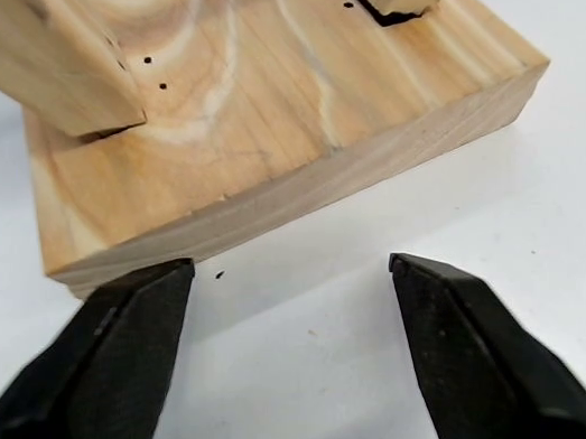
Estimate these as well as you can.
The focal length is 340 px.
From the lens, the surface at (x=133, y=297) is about 7.0cm away.
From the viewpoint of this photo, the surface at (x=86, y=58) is 8.0cm away.
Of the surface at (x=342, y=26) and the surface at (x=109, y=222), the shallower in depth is the surface at (x=109, y=222).
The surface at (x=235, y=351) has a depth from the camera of 9.9cm.
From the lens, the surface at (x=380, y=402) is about 9.2cm away.
